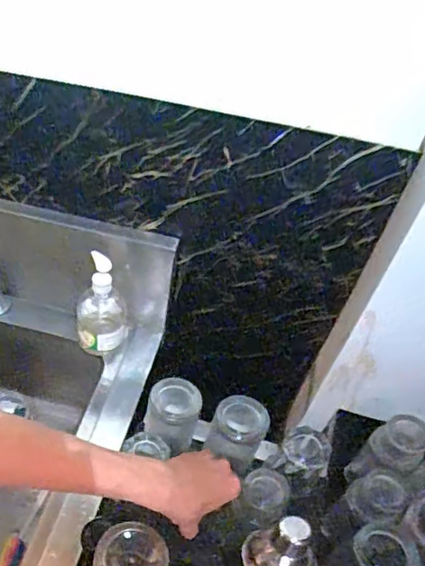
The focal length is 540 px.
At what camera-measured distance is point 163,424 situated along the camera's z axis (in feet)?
2.200

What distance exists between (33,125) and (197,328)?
1.335ft

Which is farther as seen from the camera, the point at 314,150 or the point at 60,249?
the point at 60,249

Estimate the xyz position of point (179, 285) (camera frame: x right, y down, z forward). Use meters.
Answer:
(-0.058, 0.008, 0.904)

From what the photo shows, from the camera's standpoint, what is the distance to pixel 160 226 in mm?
848

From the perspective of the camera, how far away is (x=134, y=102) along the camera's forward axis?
0.723 m

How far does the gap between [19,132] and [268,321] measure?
475mm

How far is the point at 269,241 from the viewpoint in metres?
0.828

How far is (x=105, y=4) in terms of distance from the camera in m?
0.597

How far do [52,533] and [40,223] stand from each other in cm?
46.8

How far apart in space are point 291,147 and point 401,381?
0.356 meters

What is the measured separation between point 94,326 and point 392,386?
475 millimetres

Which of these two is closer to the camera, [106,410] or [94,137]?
[94,137]

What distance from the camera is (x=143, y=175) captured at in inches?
31.66

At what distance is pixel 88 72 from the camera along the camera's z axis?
2.320 feet

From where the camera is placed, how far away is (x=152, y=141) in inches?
30.13

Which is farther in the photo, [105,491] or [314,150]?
[314,150]

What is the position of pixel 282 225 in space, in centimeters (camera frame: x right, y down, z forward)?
(9.1, -7.1, 80.9)

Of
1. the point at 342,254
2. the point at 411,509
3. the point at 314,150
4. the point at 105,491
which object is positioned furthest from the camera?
the point at 342,254

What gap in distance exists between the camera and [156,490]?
48.0 cm

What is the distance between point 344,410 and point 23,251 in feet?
1.856

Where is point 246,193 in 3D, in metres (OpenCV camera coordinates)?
(0.040, -0.112, 0.786)

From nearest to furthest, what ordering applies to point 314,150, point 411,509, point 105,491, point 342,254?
point 105,491
point 411,509
point 314,150
point 342,254
